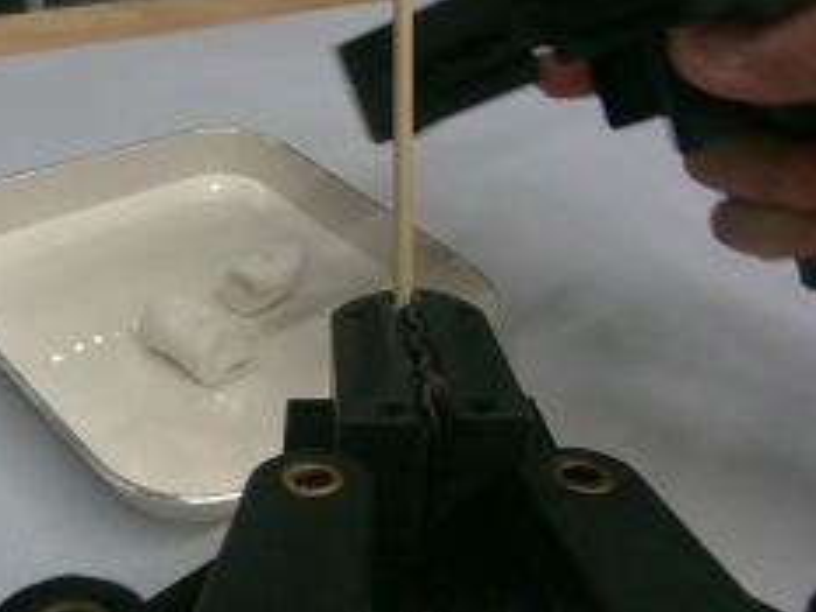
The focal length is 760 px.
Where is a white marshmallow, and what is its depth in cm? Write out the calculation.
Location: (187, 330)
Opposite edges: (152, 305), (237, 366)
Span in pixels = sqrt((237 - 152)^2 + (366 - 305)^2) = 105 px
Physical span: about 3.1 cm
Distance = focal length * physical span / span in pixels = 760 * 3.1 / 105 = 22.4 cm
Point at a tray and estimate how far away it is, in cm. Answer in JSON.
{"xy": [54, 246], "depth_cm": 26.0}
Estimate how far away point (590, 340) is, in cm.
28.1
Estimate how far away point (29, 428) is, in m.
0.20
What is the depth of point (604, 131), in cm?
43.8
